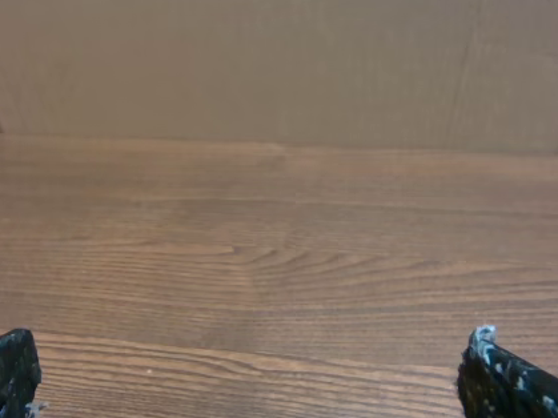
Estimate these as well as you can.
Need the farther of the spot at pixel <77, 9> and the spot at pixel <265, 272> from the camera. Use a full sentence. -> Between the spot at pixel <77, 9> and the spot at pixel <265, 272>, the more distant from the lens is the spot at pixel <77, 9>.
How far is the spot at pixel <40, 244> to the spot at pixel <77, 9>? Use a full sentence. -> Going straight from the spot at pixel <40, 244> to the spot at pixel <77, 9> covers 335 millimetres.
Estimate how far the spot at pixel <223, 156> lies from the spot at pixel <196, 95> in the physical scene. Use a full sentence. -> The distance of the spot at pixel <196, 95> from the spot at pixel <223, 156> is about 98 millimetres.
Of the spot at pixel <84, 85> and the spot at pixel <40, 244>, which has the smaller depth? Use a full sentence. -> Weighing the spot at pixel <84, 85> against the spot at pixel <40, 244> for camera distance, the nearer is the spot at pixel <40, 244>.
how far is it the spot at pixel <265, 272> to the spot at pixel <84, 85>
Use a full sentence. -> Measured point to point, the spot at pixel <265, 272> and the spot at pixel <84, 85> are 421 millimetres apart.
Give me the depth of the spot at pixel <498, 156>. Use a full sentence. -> The camera is separated from the spot at pixel <498, 156> by 586 millimetres.
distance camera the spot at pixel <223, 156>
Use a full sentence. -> The spot at pixel <223, 156> is at a depth of 583 millimetres.
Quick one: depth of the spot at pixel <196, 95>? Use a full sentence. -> Measured from the camera, the spot at pixel <196, 95> is 599 millimetres away.
